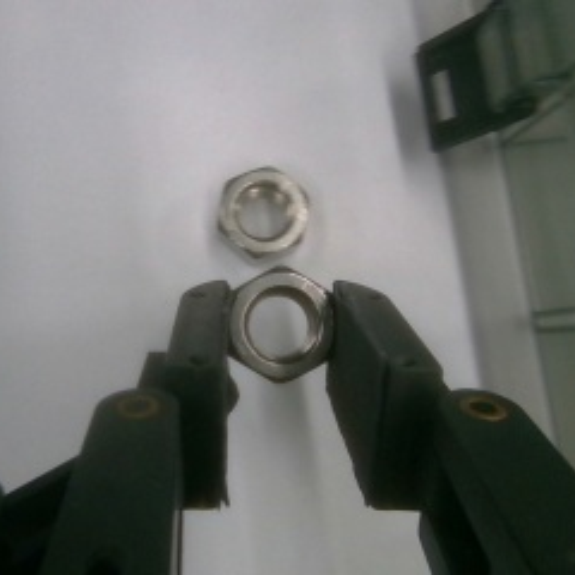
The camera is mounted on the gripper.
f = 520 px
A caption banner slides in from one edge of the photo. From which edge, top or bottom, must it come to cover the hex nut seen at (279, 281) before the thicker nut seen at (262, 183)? bottom
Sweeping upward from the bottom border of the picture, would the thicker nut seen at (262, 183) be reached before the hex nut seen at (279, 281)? no
